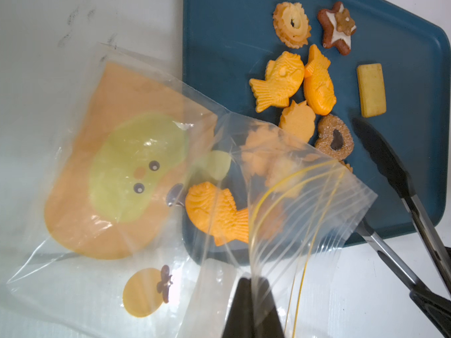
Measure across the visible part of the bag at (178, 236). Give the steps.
Physical size ≈ 29.2 cm
Edges: (51, 171), (328, 313)
Apparent size = √((328 - 51)² + (313 - 171)²) = 311 px
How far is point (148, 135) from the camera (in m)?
0.160
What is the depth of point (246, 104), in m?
0.201
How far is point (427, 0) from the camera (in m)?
0.316
